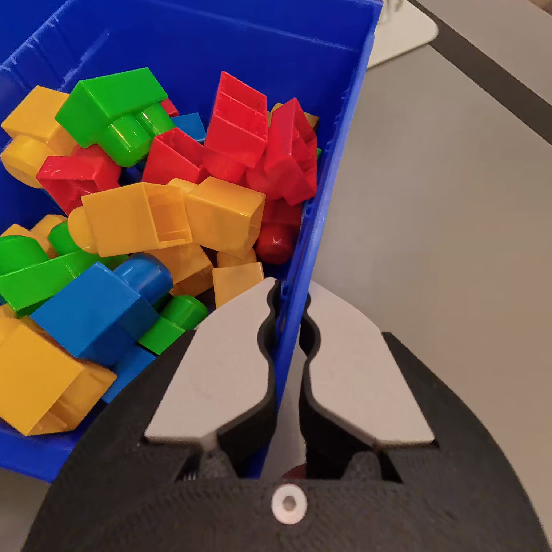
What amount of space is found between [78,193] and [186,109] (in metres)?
0.133

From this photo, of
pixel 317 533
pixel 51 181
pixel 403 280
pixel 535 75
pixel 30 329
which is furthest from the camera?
pixel 535 75

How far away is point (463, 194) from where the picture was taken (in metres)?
0.260

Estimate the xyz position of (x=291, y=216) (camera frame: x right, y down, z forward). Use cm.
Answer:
(1.1, -3.7, 19.2)

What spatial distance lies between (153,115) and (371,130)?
20.2 centimetres

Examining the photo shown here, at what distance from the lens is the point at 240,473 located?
0.102 m

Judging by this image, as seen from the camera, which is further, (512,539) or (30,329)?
(30,329)

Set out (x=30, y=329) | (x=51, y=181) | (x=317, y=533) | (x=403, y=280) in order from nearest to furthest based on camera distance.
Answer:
(x=317, y=533) < (x=30, y=329) < (x=51, y=181) < (x=403, y=280)

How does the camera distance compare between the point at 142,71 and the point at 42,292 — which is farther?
the point at 142,71

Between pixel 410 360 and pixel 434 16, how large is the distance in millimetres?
474

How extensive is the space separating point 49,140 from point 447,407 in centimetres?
23.5

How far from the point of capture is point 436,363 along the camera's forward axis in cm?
19.5

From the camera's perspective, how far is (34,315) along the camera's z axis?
136 millimetres

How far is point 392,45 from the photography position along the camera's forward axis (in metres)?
0.341

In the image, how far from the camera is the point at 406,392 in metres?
0.072

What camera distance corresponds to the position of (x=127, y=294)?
14.3 centimetres

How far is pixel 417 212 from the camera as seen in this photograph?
250 mm

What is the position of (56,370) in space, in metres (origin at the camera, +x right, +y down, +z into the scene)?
(-0.097, 0.043, 0.132)

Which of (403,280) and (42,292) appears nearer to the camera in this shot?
(42,292)

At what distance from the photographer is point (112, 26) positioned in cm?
23.4

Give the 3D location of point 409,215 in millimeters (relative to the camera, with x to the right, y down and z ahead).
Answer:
(115, -50, 249)

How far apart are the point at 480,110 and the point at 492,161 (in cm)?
6.9

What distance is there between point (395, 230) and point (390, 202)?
28 millimetres
